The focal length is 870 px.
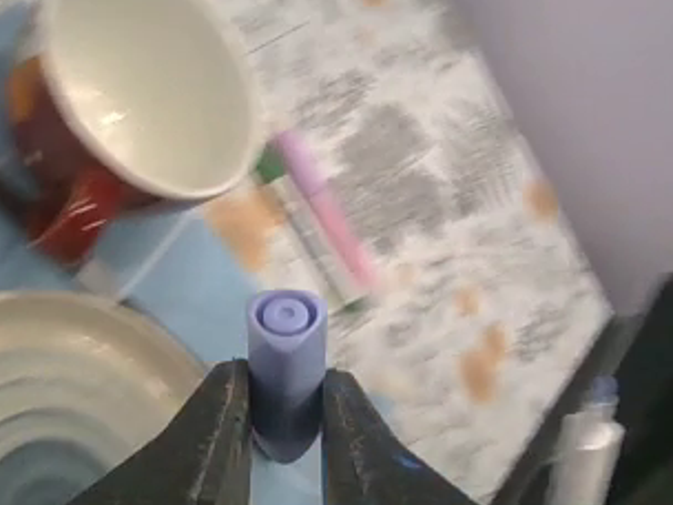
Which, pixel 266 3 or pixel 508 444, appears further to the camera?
pixel 508 444

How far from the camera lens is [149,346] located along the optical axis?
386 mm

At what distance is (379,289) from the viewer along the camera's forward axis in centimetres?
55.4

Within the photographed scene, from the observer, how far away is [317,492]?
0.447m

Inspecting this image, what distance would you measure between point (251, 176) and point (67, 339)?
171 millimetres

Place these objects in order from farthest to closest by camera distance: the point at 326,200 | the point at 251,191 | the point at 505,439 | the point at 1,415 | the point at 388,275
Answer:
1. the point at 505,439
2. the point at 388,275
3. the point at 326,200
4. the point at 251,191
5. the point at 1,415

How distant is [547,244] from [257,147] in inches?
16.06

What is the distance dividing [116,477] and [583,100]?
73.7cm

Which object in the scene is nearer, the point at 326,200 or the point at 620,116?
the point at 326,200

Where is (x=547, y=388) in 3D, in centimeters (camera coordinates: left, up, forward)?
(-16.0, -10.4, 66.3)

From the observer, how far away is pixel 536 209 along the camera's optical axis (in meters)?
0.744

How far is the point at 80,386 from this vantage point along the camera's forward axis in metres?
0.364

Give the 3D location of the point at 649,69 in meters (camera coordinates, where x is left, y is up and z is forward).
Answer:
(-0.259, 0.151, 0.737)

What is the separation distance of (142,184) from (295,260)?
0.180 meters

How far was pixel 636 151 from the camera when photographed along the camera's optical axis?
766 mm

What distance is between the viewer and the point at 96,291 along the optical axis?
0.394 meters

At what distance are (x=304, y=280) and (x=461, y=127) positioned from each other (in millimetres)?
251

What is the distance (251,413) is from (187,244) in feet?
1.012

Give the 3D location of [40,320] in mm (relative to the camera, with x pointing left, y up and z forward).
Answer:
(123, -28, 355)

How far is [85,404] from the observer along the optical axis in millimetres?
363

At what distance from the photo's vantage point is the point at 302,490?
442mm

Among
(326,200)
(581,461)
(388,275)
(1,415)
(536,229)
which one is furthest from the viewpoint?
(536,229)

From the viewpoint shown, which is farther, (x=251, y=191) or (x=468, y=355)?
(x=468, y=355)
